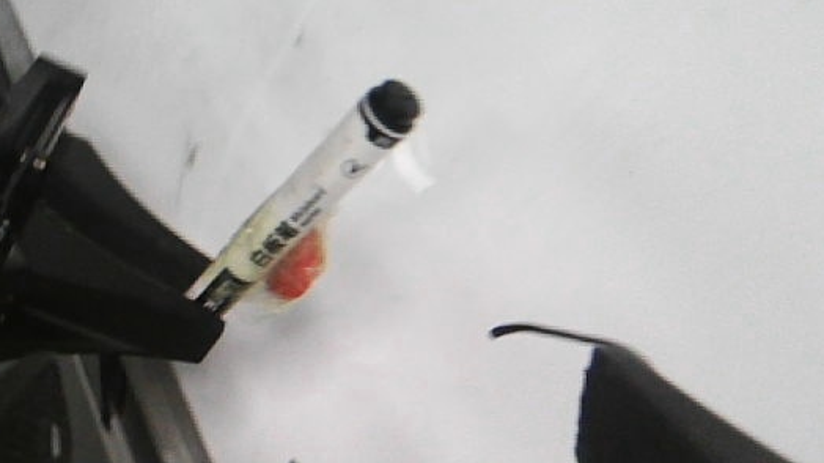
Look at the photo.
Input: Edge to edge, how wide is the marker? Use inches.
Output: 0.6 inches.
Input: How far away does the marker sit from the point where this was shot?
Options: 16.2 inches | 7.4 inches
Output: 7.4 inches
